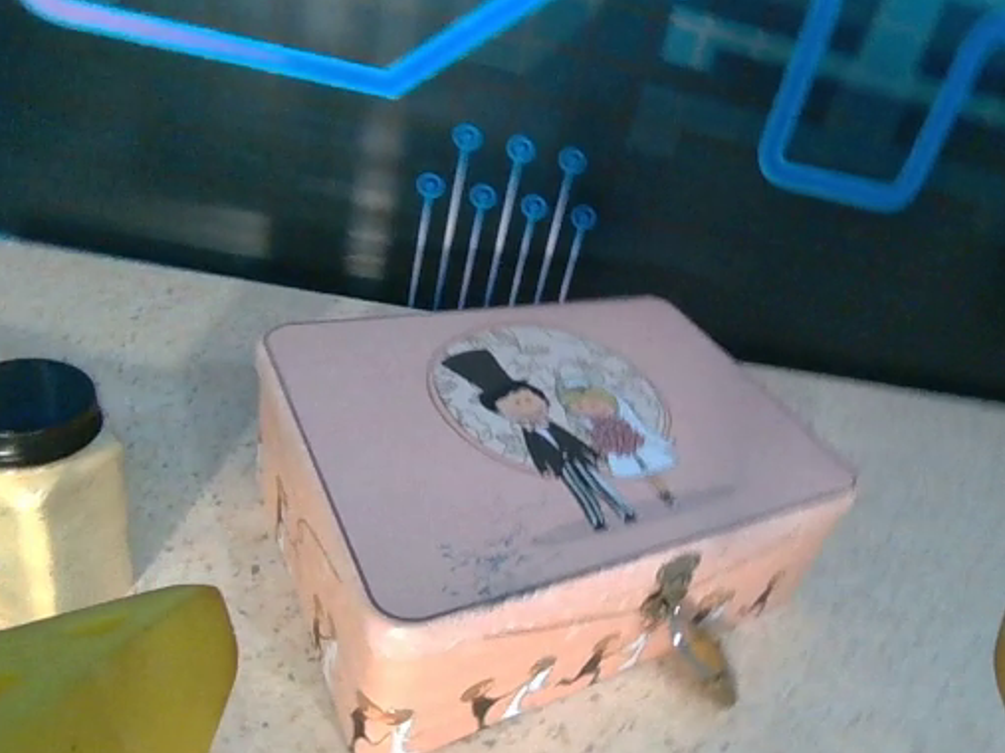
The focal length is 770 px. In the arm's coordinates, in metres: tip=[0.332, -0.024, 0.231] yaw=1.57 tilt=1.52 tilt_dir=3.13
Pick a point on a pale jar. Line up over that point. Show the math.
Pale jar: pixel (36, 498)
Going straight down, the gripper lands: below the picture
Error right in the picture ≈ -0.155 m
Error up in the picture ≈ 0.125 m
Picture right, in the arm's axes = (cos(yaw), sin(yaw)) = (cos(1.57), sin(1.57)) = (0.001, 1.000)
Picture up, in the arm's axes = (-sin(yaw), cos(yaw)) = (-1.000, 0.001)
Move = error right × picture right + error up × picture up = -0.155 × (0.001, 1.000) + 0.125 × (-1.000, 0.001) = (-0.125, -0.155) m
New position = tip + move = (0.332, -0.024) + (-0.125, -0.155) = (0.207, -0.179) m
Distance to move = √((-0.125)² + (-0.155)²) = 0.199 m
Lined up before the move (within 0.02 m)? 0.199 ≥ 0.02, so no
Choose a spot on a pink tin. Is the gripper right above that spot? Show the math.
Pink tin: pixel (542, 468)
Going straight down, the gripper lands: below the picture
Error right in the picture ≈ 0.007 m
Error up in the picture ≈ 0.190 m
Picture right, in the arm's axes = (cos(yaw), sin(yaw)) = (cos(1.57), sin(1.57)) = (0.001, 1.000)
Picture up, in the arm's axes = (-sin(yaw), cos(yaw)) = (-1.000, 0.001)
Move = error right × picture right + error up × picture up = 0.007 × (0.001, 1.000) + 0.190 × (-1.000, 0.001) = (-0.190, 0.007) m
New position = tip + move = (0.332, -0.024) + (-0.190, 0.007) = (0.142, -0.017) m
Distance to move = √((-0.190)² + 0.007²) = 0.190 m
Lined up (within 0.02 m)? 0.190 ≥ 0.02, so no
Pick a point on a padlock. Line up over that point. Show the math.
Padlock: pixel (696, 652)
Going straight down, the gripper lands: below the picture
Error right in the picture ≈ 0.095 m
Error up in the picture ≈ 0.166 m
Picture right, in the arm's axes = (cos(yaw), sin(yaw)) = (cos(1.57), sin(1.57)) = (0.001, 1.000)
Picture up, in the arm's axes = (-sin(yaw), cos(yaw)) = (-1.000, 0.001)
Move = error right × picture right + error up × picture up = 0.095 × (0.001, 1.000) + 0.166 × (-1.000, 0.001) = (-0.166, 0.095) m
New position = tip + move = (0.332, -0.024) + (-0.166, 0.095) = (0.166, 0.071) m
Distance to move = √((-0.166)² + 0.095²) = 0.191 m
Lined up before the move (within 0.02 m)? 0.191 ≥ 0.02, so no
